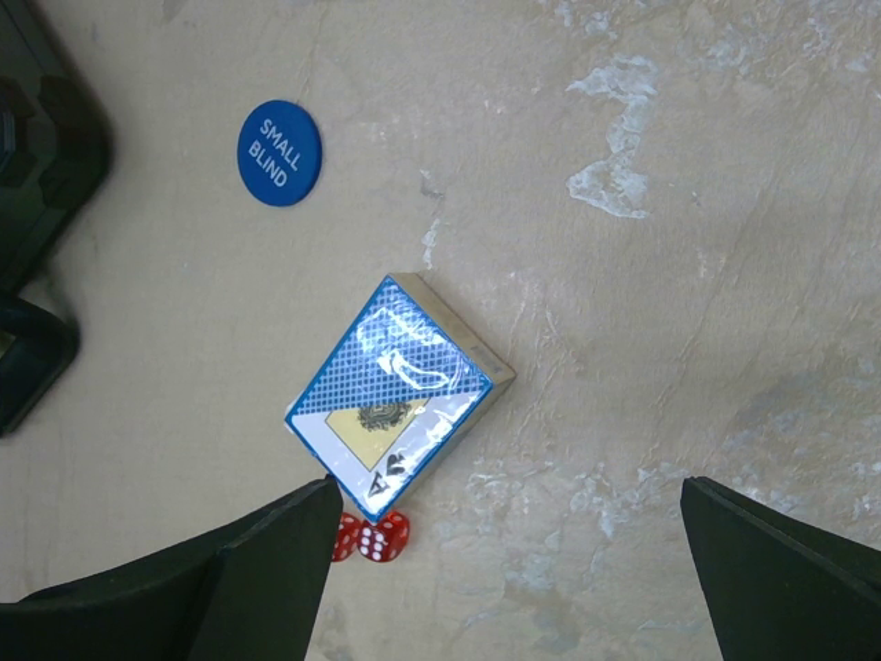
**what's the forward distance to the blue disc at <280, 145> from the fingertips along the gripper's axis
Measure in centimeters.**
18.4cm.

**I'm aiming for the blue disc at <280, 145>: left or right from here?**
Left.

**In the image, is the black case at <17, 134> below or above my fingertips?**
Above.

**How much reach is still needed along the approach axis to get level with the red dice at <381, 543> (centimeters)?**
5.3cm.

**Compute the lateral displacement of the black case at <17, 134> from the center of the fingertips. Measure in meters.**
Left by 0.230m.

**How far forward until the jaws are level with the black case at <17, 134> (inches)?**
7.4in.

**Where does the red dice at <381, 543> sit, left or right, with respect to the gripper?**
Left.

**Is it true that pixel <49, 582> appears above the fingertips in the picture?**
No.

